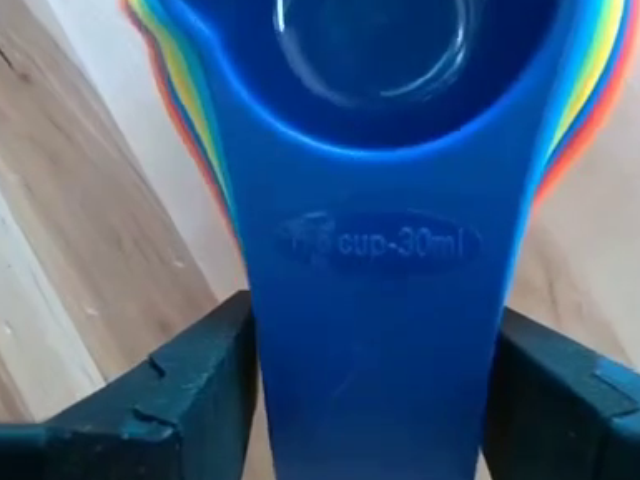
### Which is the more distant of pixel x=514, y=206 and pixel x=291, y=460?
pixel x=291, y=460

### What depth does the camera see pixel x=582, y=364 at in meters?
0.074

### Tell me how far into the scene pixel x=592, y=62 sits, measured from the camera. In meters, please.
0.066

